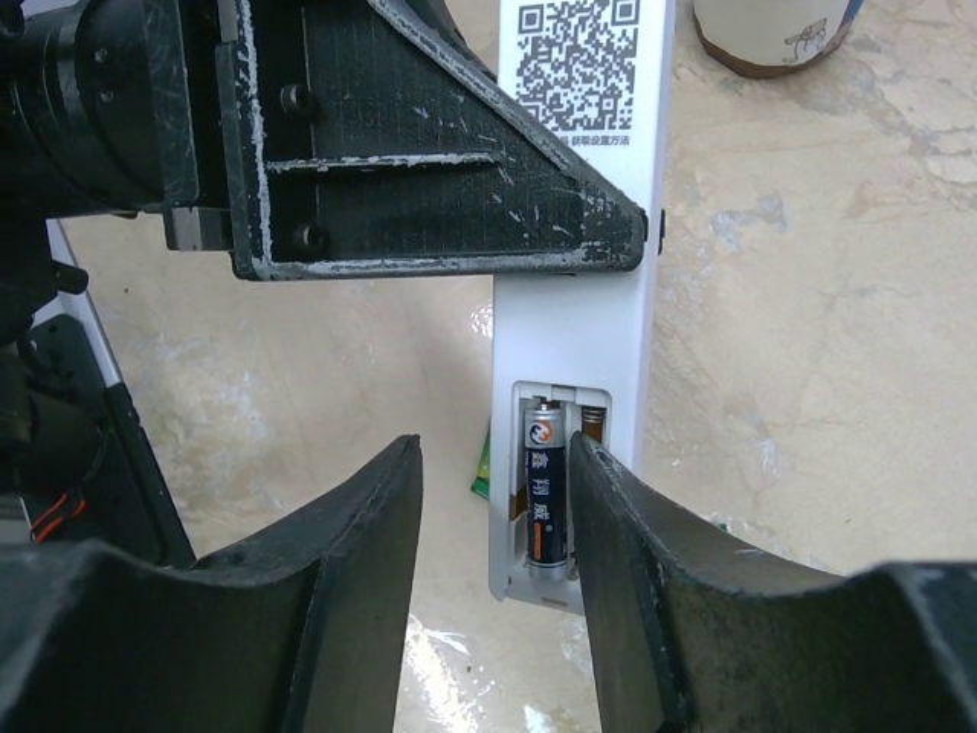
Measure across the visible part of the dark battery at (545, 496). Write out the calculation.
Actual span ≈ 4.4 cm
Opposite edges: (543, 400), (548, 579)
Span in the image = sqrt((548 - 543)^2 + (579 - 400)^2) = 179 px
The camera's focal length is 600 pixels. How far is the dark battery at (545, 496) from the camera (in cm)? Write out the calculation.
Depth = focal length * actual span / span in the image = 600 * 4.4 / 179 = 14.7 cm
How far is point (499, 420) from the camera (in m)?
0.145
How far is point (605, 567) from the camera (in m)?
0.100
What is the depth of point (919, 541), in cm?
35.2
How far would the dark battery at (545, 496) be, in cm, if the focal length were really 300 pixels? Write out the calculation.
Depth = focal length * actual span / span in the image = 300 * 4.4 / 179 = 7.4 cm
